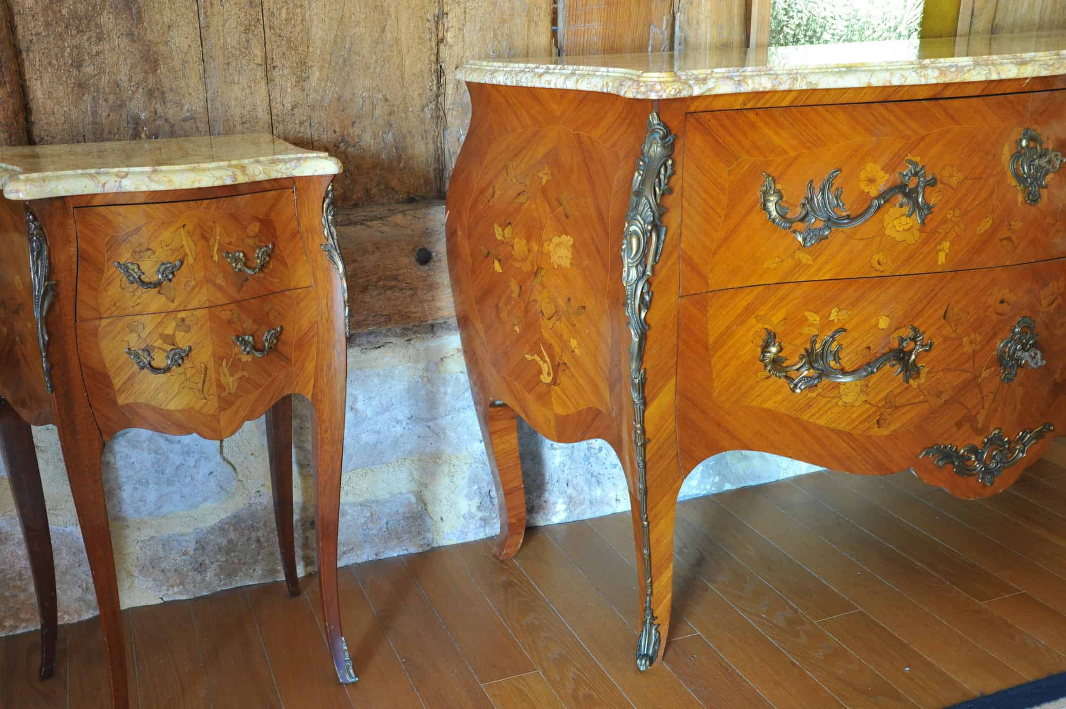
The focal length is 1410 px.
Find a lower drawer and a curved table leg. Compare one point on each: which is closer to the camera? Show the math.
Lower drawer: pixel (197, 365), depth ≈ 180.0 cm
Curved table leg: pixel (328, 527), depth ≈ 199.4 cm
Comparison: 180.0 < 199.4
Closer to the camera: lower drawer
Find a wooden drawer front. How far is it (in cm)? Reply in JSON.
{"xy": [188, 247], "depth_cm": 176.9}
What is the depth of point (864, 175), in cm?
184.0
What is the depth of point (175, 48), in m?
2.07
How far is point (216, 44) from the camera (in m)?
2.09
